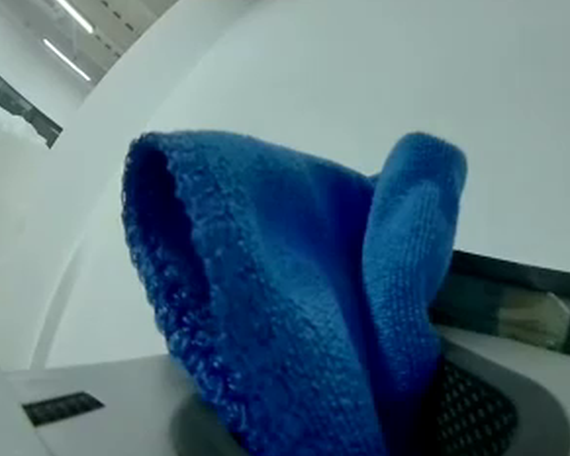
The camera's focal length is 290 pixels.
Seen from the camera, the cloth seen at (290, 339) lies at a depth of 0.059 m.
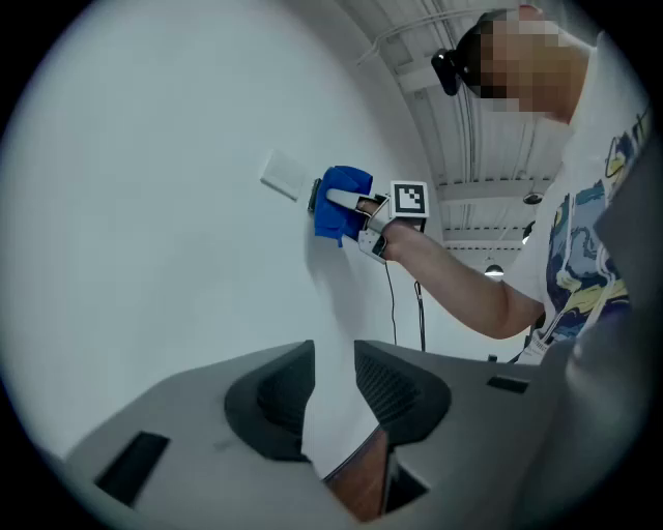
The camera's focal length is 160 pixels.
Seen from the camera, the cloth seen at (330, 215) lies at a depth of 0.290 m.
